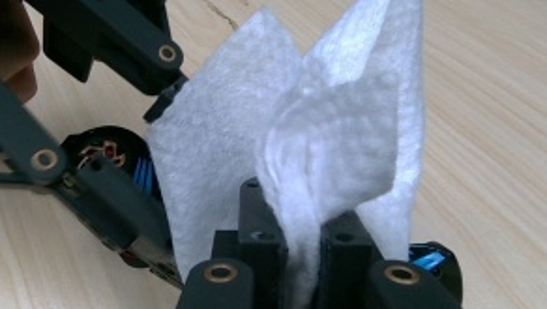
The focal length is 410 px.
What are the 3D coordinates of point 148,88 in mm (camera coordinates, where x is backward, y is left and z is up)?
(-134, 42, 22)

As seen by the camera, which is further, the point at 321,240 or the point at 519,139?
the point at 519,139

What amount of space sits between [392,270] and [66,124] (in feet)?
0.710

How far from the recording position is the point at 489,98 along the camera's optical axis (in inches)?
10.22

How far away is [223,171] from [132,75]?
0.053 meters

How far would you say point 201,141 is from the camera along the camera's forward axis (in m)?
0.103

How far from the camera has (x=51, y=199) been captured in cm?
19.6

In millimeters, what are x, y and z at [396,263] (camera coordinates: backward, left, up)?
(-73, -22, -19)

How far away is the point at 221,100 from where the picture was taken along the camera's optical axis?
0.337 ft

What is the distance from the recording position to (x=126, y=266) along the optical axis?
0.175 m

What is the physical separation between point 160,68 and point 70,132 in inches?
5.26

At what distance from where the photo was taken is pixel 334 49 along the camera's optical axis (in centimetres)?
9.8

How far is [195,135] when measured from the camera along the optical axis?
0.335 feet

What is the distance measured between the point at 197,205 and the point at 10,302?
0.120 meters

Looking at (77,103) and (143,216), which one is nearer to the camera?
(143,216)

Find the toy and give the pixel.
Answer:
(117, 160)

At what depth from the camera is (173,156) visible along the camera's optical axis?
0.103 metres

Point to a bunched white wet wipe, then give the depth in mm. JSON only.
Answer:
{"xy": [338, 113], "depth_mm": 87}

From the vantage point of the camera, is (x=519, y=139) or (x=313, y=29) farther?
(x=313, y=29)
